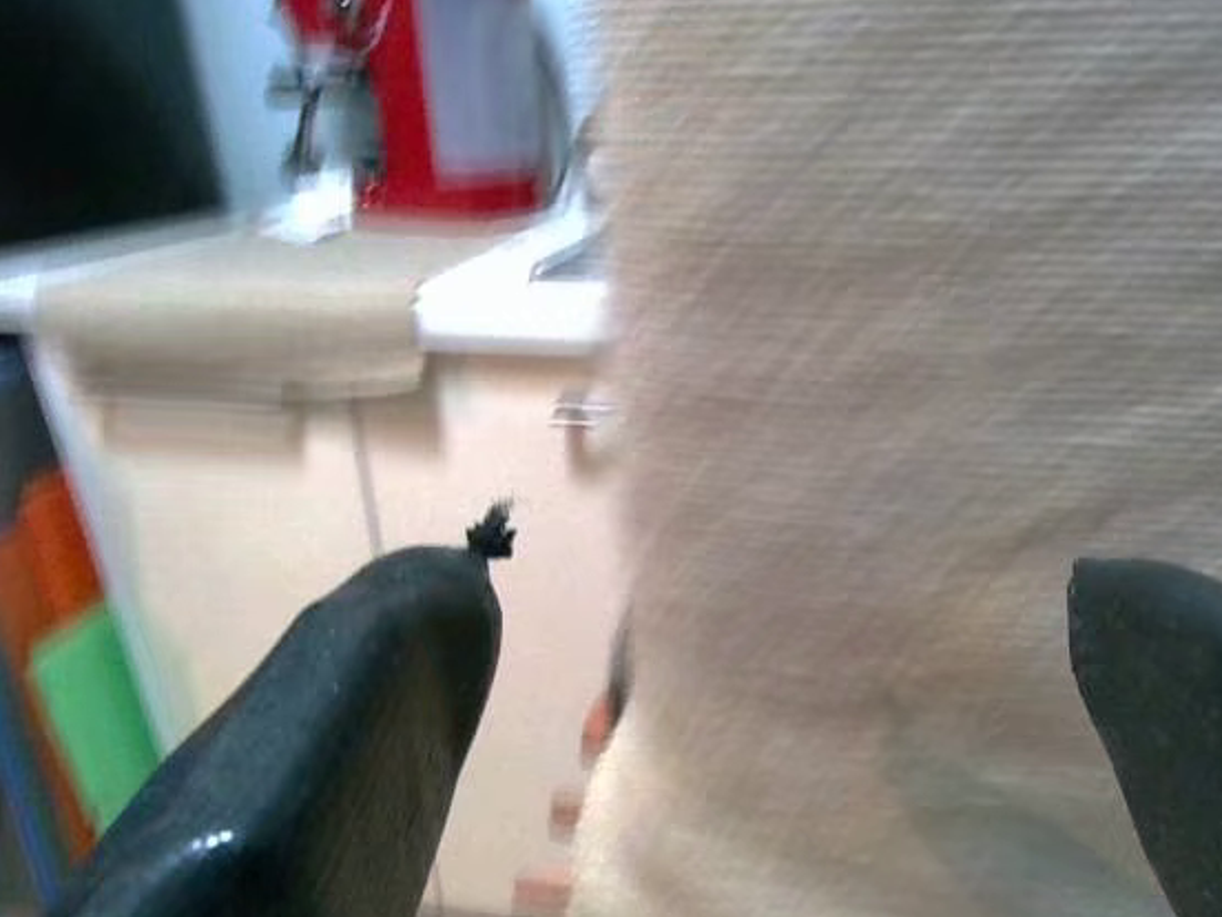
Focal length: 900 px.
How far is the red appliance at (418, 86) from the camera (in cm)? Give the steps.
True span ≈ 27.3 cm
Opposite edges: (282, 86), (545, 86)
Apparent span = 545 - 282 = 263 px
Depth = focal length * true span / apparent span = 900 * 27.3 / 263 = 93.4 cm
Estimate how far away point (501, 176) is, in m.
0.929
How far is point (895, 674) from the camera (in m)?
0.150
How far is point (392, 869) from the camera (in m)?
0.073
